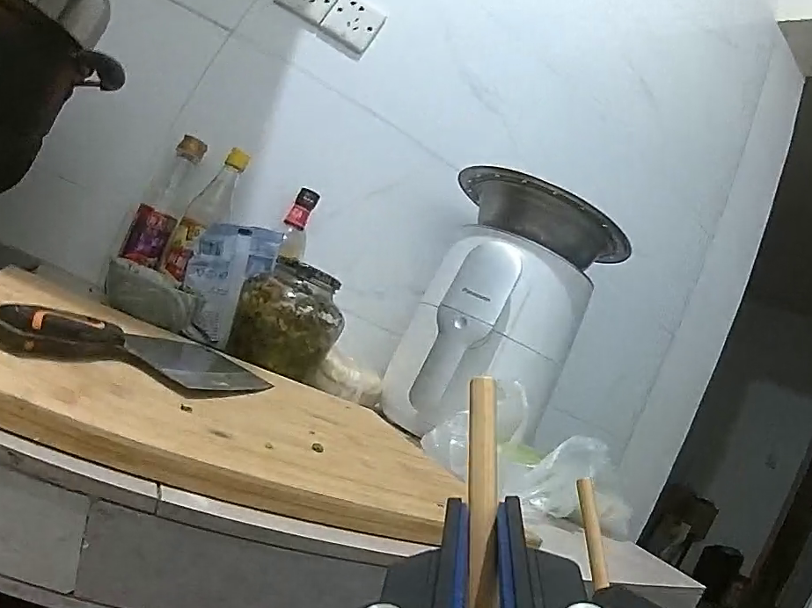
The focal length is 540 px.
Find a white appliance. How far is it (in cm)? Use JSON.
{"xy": [489, 334], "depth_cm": 65.7}
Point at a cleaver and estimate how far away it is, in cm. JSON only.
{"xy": [128, 347], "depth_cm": 32.1}
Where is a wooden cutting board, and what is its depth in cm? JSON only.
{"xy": [128, 404], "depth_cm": 24.6}
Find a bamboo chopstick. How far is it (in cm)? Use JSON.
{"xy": [482, 439], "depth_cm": 13.7}
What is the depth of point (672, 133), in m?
1.17
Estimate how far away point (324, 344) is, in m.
0.60
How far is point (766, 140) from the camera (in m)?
1.44
